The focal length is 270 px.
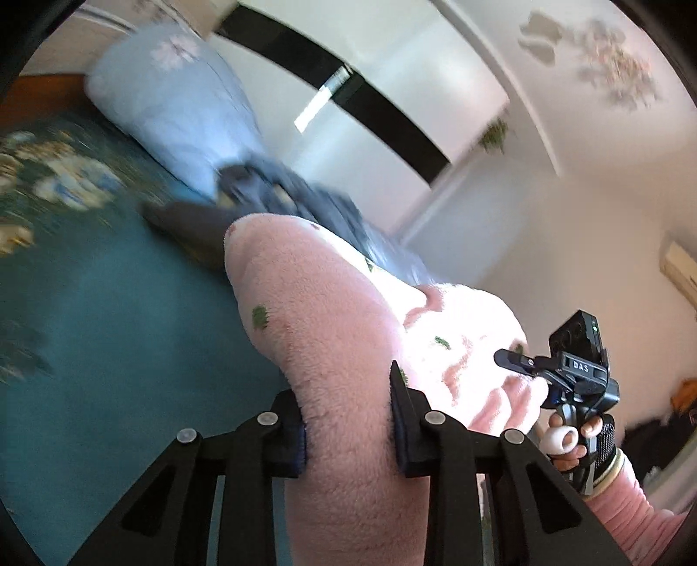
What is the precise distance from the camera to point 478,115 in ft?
5.16

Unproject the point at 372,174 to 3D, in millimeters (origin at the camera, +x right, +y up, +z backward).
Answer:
(190, 899, -1764)

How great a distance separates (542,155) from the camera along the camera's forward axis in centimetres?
208.6

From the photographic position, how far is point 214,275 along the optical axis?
1.100ft

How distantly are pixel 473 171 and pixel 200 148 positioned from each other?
3.90 m

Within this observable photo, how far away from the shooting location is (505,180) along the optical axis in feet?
9.25

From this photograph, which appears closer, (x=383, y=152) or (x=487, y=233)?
(x=383, y=152)

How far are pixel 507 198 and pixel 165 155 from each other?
3.46 metres

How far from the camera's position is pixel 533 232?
234.8 cm

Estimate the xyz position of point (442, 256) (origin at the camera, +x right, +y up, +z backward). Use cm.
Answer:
(123.6, 56.1, -326.9)

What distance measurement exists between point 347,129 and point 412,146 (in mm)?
500

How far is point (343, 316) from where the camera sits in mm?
111

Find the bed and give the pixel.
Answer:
(109, 348)

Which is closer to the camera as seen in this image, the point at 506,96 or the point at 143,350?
the point at 143,350

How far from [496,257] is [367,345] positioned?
306.6cm

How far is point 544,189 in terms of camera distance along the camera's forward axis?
2330mm

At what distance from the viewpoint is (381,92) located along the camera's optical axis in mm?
1392

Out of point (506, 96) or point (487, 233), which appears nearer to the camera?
point (506, 96)
